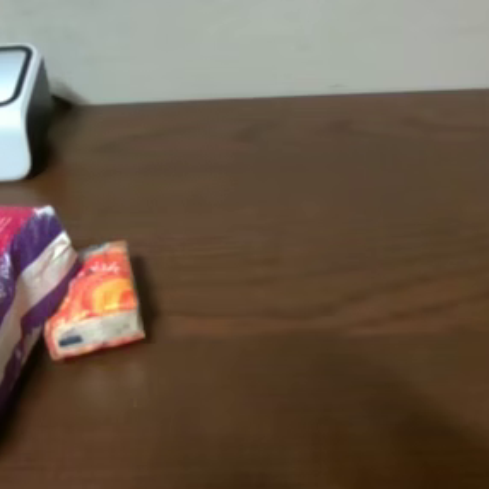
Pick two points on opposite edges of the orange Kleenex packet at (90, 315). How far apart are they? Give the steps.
Physical size ≈ 4.6 cm
Endpoints: (81, 269), (97, 350)
Size in pixels = √((97 − 81)² + (350 − 269)²) = 83 px
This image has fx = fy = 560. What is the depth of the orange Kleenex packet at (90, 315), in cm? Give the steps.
Depth = focal length × physical size / size in pixels = 560 × 4.6 / 83 = 31.0 cm
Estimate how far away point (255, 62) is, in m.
0.590
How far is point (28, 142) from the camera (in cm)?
46.6
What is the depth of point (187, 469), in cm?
25.2
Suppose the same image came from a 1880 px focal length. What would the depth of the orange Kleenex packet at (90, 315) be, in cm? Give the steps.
Depth = focal length × physical size / size in pixels = 1880 × 4.6 / 83 = 104.2 cm
